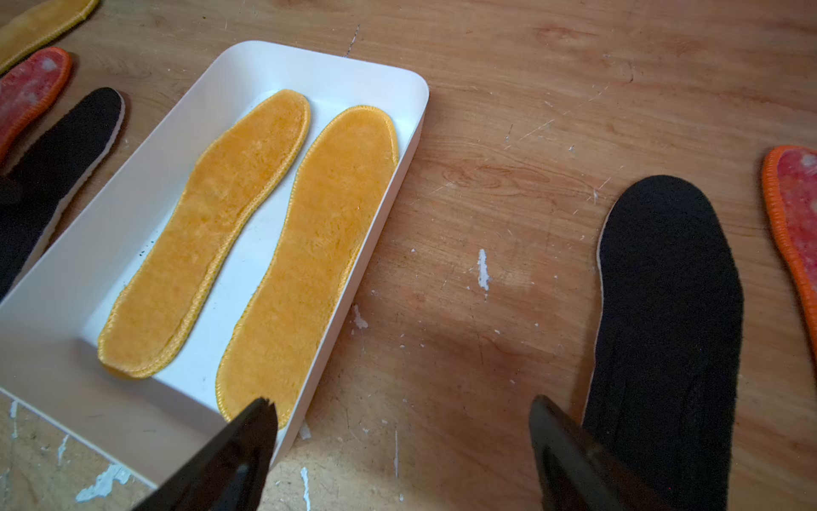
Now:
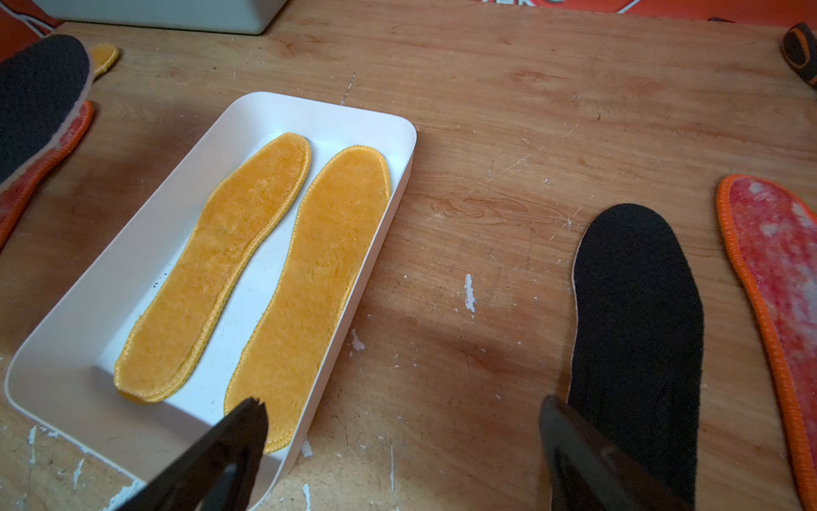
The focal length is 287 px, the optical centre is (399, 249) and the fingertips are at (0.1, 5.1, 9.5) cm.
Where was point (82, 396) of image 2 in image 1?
[66, 370]
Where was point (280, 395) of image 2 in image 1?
[276, 374]
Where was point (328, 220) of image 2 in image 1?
[329, 187]
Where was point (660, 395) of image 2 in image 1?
[691, 385]
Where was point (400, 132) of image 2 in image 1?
[410, 89]
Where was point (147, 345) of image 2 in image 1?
[133, 317]
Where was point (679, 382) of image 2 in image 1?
[713, 372]
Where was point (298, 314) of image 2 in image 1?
[296, 288]
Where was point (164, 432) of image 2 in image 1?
[152, 409]
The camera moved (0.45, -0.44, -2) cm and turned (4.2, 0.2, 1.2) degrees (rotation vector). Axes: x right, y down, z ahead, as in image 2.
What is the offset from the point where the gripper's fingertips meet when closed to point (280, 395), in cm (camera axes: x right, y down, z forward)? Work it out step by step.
In image 1: (276, 374)
Lens distortion: small
With the camera's turn undone = (276, 374) rotated by (-4.2, -0.2, -1.2) degrees = (273, 403)
Disparity in y = 403 - 395 = 8 px, too small to triangulate
Estimated depth ≈ 18.5 cm
Right of the camera ≈ -7.7 cm
Down from the camera ≈ 8.8 cm
Offset = (right, down, depth) - fingertips = (-7.7, 8.8, 18.5) - (0.1, 5.1, 9.5) = (-7.8, 3.7, 9.0) cm
Between the fingers? no
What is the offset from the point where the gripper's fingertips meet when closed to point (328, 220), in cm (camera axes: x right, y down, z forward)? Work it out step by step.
In image 1: (329, 187)
Lens distortion: small, but non-square pixels can throw off triangulation
Estimated depth ≈ 24.1 cm
Right of the camera ≈ -6.0 cm
Down from the camera ≈ -2.2 cm
Offset = (right, down, depth) - fingertips = (-6.0, -2.2, 24.1) - (0.1, 5.1, 9.5) = (-6.1, -7.3, 14.6) cm
Between the fingers? no
